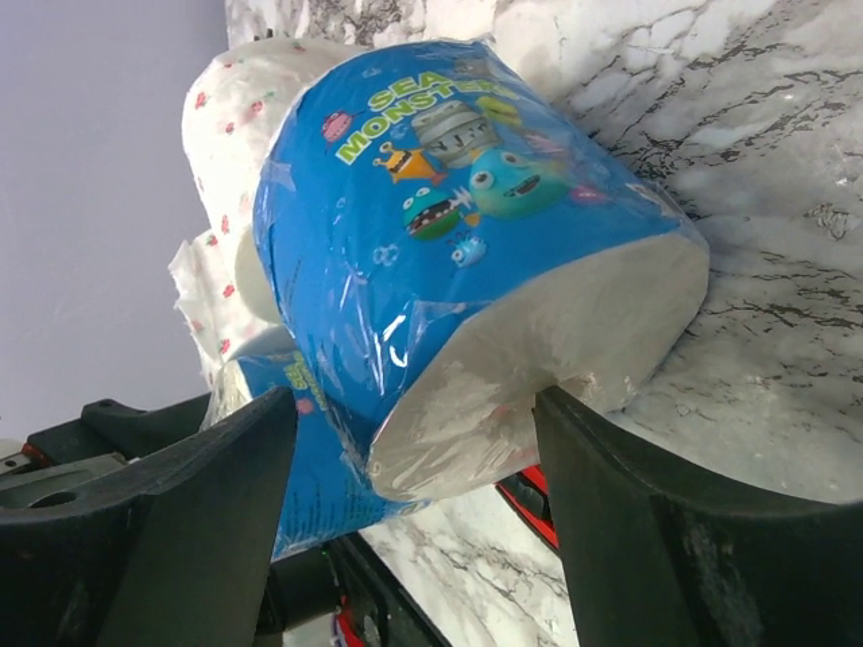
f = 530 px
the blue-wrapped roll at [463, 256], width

Around 9.6 cm

